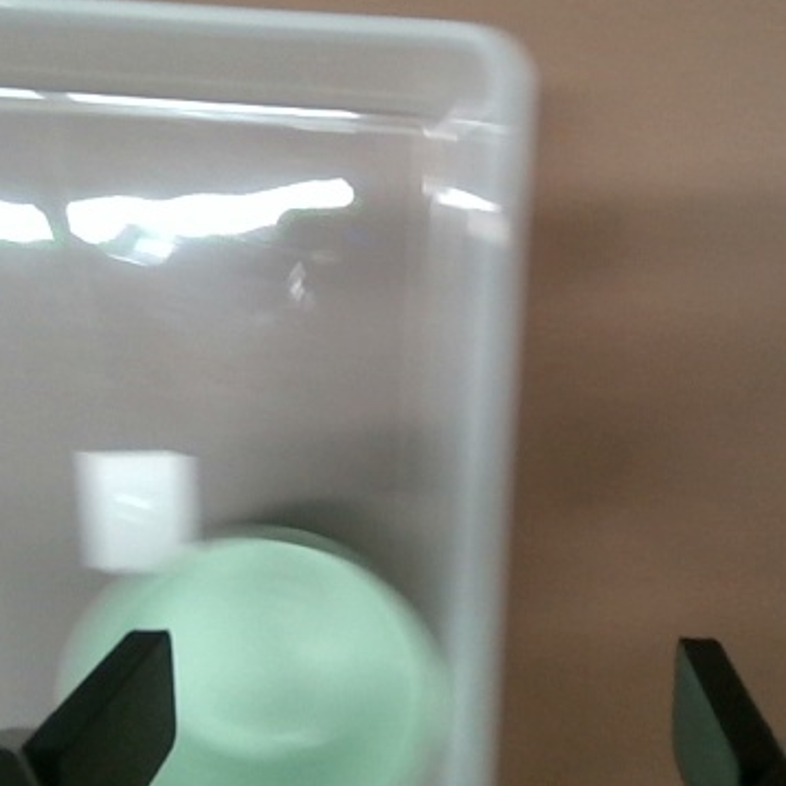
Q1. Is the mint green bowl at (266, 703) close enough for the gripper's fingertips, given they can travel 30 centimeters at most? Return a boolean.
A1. true

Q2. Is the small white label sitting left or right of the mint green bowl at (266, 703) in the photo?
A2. left

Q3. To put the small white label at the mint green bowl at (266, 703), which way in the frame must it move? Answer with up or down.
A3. down

